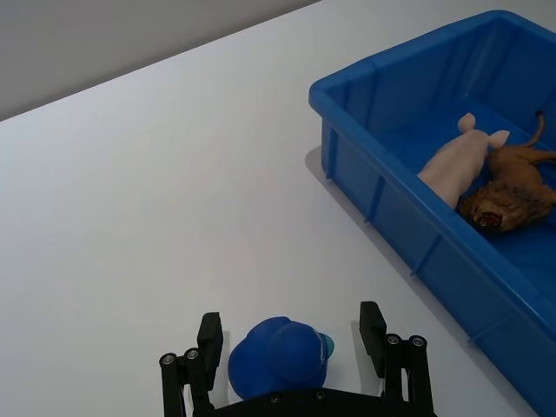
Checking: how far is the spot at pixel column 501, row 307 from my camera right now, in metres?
0.151 metres.
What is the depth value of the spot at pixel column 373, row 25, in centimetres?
39.0 centimetres.
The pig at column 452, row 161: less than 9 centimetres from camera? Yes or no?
No.
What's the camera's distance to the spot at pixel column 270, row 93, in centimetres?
32.3 centimetres.
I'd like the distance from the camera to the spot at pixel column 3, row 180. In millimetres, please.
266 millimetres.
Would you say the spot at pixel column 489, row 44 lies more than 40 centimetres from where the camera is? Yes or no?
No.
